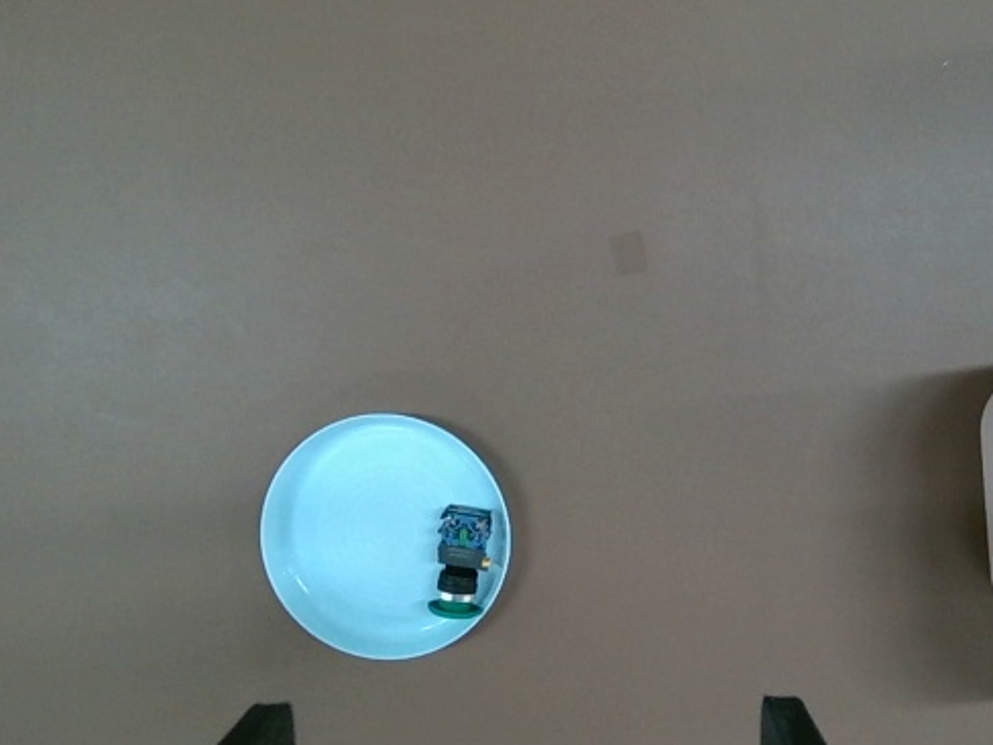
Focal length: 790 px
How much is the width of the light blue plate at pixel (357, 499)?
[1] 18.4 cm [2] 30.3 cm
1

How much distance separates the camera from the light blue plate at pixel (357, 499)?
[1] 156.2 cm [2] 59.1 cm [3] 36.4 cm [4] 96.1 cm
2

